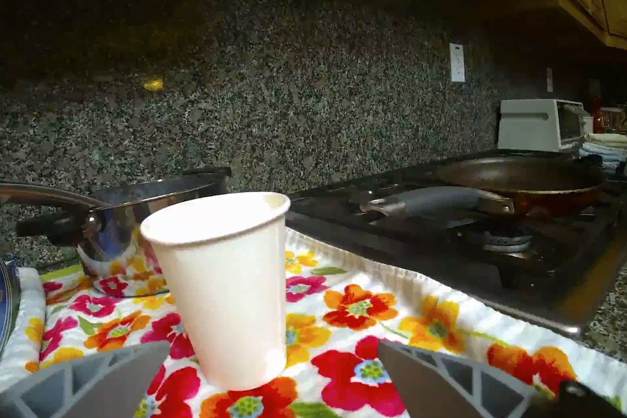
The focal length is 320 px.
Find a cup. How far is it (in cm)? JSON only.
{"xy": [218, 247], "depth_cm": 14.7}
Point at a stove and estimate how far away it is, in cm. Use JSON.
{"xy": [543, 270], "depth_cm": 22.5}
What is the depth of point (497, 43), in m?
0.93
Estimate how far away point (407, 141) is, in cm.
83.1
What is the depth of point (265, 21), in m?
0.57
